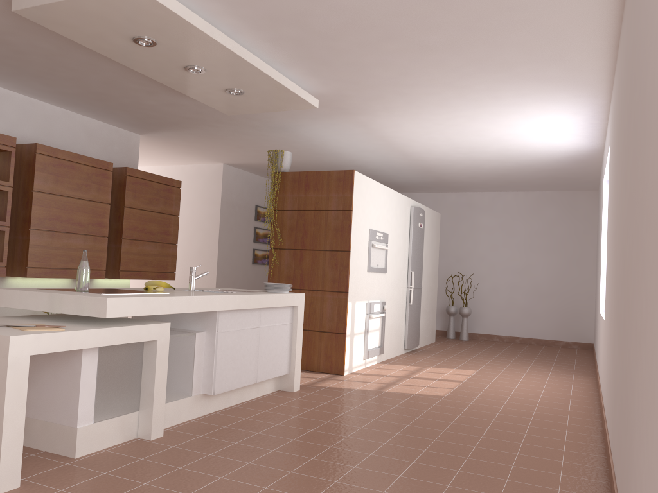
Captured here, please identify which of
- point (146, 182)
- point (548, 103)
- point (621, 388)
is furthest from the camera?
point (146, 182)

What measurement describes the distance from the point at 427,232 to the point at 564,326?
2.86 m

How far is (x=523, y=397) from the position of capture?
4.90 meters

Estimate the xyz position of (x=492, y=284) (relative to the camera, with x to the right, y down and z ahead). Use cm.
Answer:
(274, 64, 954)

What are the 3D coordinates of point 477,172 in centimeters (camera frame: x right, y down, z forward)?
(207, -104, 798)

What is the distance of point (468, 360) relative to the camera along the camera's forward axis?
6.98 metres

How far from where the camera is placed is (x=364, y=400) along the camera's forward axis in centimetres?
445

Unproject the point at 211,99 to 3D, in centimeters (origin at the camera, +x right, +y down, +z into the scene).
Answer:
(-97, -121, 471)

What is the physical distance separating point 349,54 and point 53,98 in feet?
10.2

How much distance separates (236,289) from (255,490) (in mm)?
2386

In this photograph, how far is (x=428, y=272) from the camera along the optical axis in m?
8.36

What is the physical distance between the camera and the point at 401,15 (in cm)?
332

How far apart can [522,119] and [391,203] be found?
6.12ft

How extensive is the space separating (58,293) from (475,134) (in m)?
4.42

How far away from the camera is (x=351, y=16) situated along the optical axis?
11.0 ft

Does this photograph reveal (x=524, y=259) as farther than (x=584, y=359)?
Yes

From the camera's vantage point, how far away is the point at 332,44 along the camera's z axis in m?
3.80

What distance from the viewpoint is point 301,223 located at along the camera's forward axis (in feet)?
18.9

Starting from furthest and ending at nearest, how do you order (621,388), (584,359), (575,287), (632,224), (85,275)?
(575,287)
(584,359)
(85,275)
(621,388)
(632,224)

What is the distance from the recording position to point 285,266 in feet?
19.1

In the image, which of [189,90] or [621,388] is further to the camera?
[189,90]

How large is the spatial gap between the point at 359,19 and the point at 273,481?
8.53 feet
